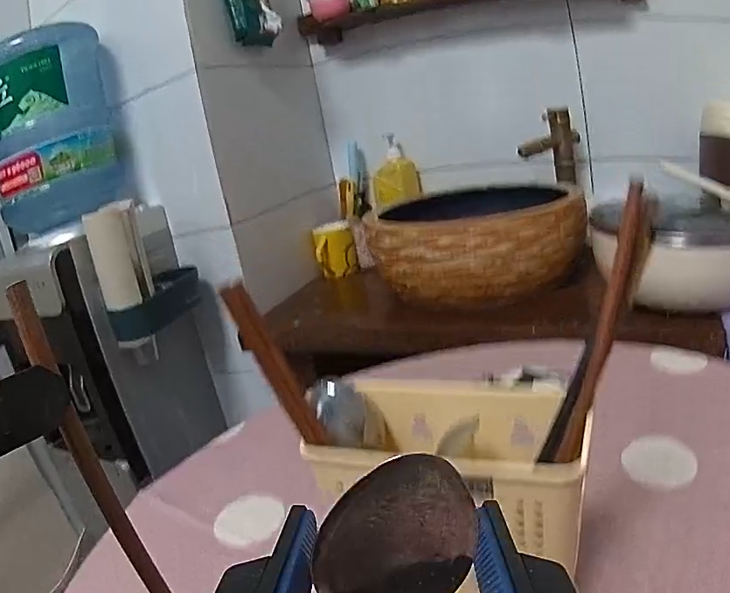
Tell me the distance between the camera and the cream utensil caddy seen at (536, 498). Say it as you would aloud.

twenty-one centimetres

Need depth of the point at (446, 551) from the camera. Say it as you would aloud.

eleven centimetres

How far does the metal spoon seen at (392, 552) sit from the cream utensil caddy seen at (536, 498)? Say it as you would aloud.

thirteen centimetres

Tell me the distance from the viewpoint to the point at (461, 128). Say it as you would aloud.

one hundred eleven centimetres

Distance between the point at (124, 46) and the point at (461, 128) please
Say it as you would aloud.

seventy-two centimetres

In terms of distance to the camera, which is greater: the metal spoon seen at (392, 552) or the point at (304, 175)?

the point at (304, 175)

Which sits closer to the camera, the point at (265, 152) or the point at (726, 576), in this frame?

the point at (726, 576)

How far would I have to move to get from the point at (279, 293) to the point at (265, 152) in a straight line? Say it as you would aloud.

twenty-nine centimetres

